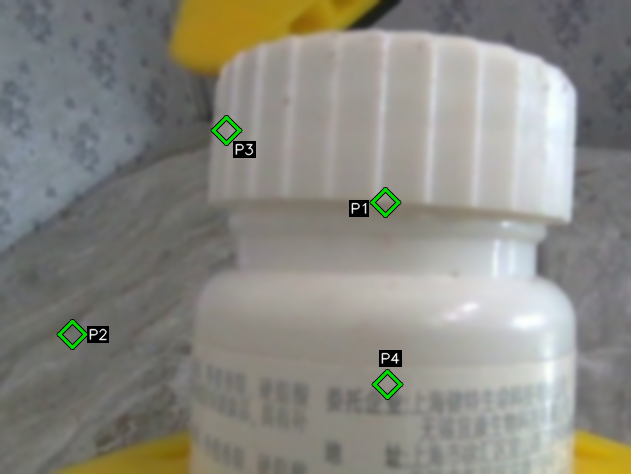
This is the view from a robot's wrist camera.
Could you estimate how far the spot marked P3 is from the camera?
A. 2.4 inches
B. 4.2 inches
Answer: A
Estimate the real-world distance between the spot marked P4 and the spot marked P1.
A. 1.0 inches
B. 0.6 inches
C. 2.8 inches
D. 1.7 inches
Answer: B
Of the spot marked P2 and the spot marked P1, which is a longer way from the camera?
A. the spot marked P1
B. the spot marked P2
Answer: B
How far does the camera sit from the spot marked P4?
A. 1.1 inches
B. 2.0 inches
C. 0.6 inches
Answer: B
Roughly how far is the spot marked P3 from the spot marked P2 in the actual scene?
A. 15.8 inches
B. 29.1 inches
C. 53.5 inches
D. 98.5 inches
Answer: A
